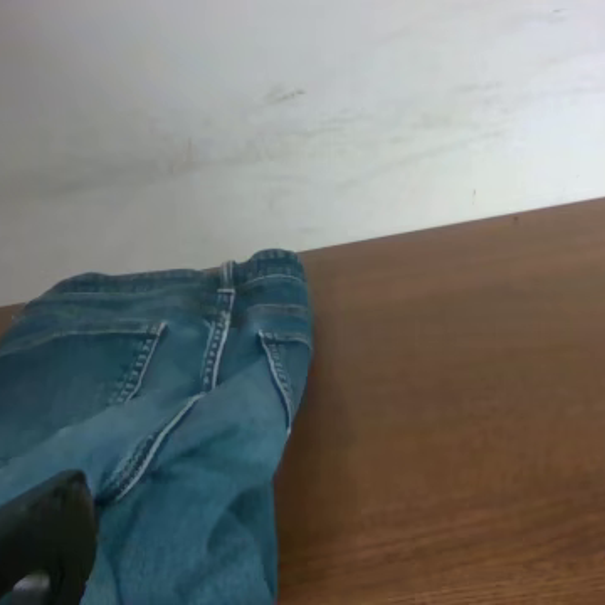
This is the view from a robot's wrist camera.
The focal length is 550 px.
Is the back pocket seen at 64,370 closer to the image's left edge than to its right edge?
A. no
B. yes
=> B.
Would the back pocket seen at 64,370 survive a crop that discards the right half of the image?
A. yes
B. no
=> A.
